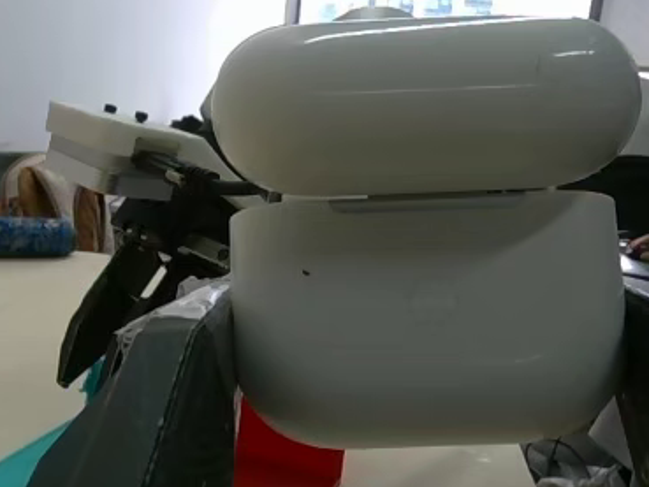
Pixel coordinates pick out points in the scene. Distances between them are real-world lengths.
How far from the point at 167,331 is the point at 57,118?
21.1 centimetres

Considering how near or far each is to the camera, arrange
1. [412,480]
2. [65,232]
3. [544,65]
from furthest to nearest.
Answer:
[65,232] > [412,480] > [544,65]

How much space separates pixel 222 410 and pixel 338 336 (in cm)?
1.7

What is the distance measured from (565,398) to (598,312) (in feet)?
0.04

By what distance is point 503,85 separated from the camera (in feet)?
0.26

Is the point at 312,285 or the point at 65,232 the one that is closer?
the point at 312,285

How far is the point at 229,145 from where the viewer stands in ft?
0.28

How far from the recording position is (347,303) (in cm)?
8.9

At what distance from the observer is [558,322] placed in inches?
3.35

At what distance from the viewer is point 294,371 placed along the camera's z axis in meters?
0.09

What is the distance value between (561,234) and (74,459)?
62mm

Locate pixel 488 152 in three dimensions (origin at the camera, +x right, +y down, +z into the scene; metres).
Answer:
(0.019, -0.011, 0.081)

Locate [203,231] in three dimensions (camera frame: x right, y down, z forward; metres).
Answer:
(-0.054, -0.005, 0.309)

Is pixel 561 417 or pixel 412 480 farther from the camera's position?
pixel 412 480

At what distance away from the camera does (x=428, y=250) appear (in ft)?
0.29

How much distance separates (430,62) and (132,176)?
0.22m

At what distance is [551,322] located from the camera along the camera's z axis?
0.09 meters

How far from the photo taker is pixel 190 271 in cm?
32.2

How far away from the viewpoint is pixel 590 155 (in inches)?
3.24

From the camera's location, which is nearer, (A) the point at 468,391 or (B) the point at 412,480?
(A) the point at 468,391

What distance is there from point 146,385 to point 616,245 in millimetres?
62

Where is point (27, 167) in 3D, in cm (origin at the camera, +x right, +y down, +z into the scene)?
(-47.7, -12.0, 112.1)

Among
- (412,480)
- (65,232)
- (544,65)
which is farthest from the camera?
(65,232)
